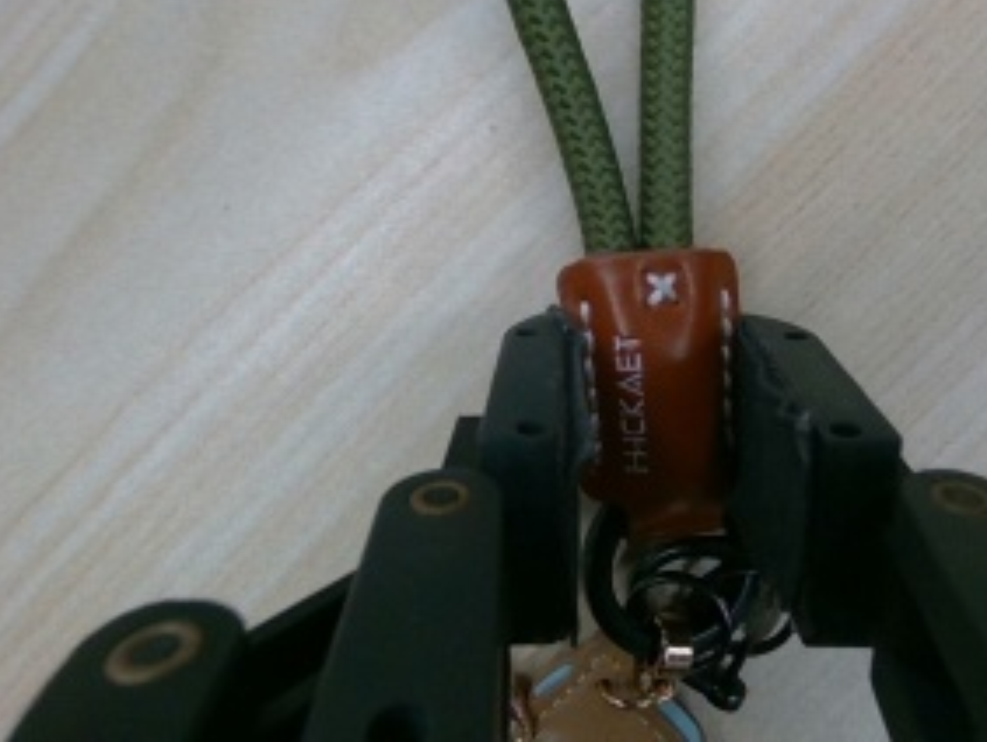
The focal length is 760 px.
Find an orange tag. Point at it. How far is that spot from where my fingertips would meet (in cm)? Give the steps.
Where the fingertips would meet: pixel (659, 372), depth ≈ 11.4 cm
Orange tag: pixel (652, 299), depth ≈ 8.9 cm
Ahead = object depth - fingertip depth = 8.9 - 11.4 = -2.5 cm
Right of the fingertips ≈ -0.3 cm
Down from the fingertips ≈ -1.0 cm
Distance = √(ahead² + right² + down²) = √((-2.5)² + (-0.3)² + (-1.0)²) = 2.7 cm
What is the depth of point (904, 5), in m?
0.108
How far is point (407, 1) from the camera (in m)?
0.109
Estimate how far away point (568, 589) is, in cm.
7.7
